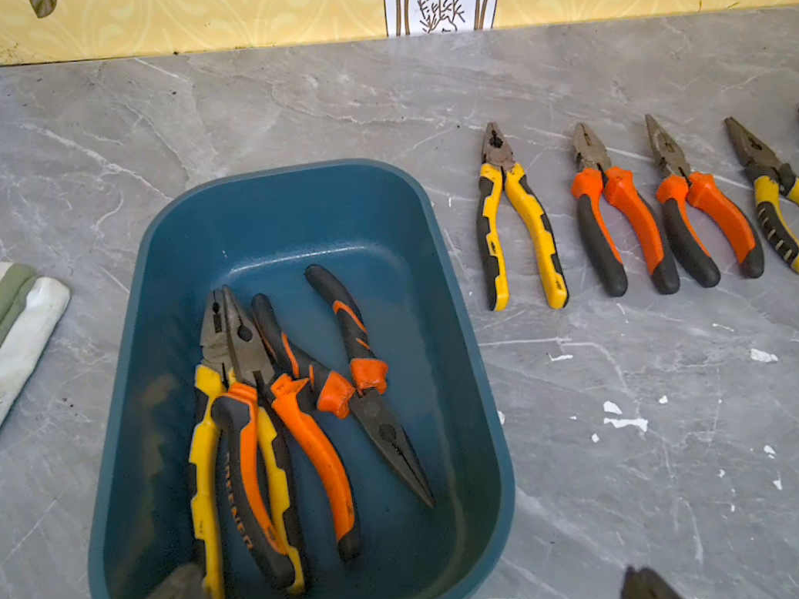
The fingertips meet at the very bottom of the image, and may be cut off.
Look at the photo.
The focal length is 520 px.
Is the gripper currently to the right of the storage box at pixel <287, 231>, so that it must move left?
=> yes
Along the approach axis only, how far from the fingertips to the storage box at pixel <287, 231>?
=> Roughly 26 cm ahead of the tips.
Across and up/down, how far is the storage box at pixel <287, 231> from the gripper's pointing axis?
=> You'd move 8 cm to the left and 3 cm down.
